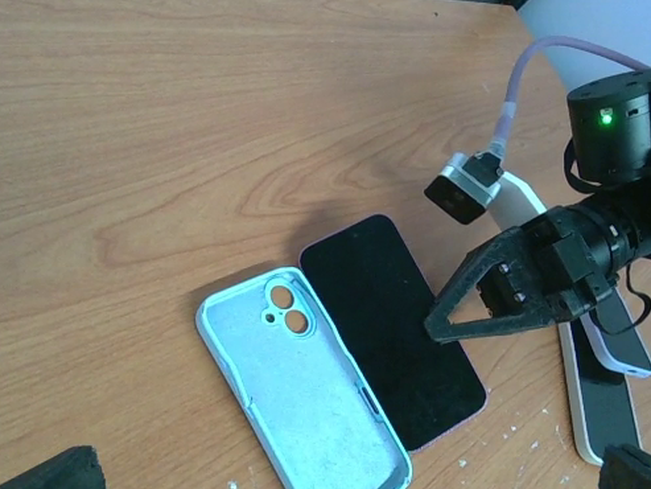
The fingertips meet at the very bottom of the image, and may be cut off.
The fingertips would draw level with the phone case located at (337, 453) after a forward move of 16 centimeters.
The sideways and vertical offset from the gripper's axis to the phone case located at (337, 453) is 1 centimeter left and 14 centimeters down.
